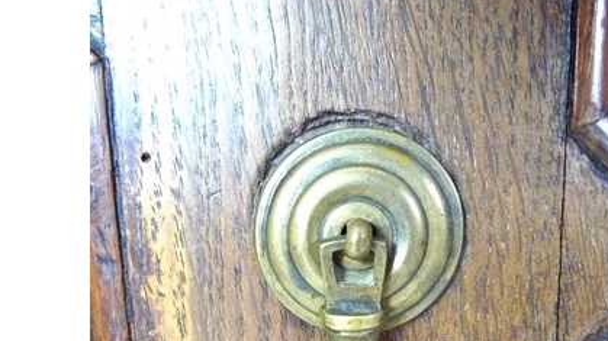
the circular brass backplate at (366,195) aperture needed: 3.8 centimeters.
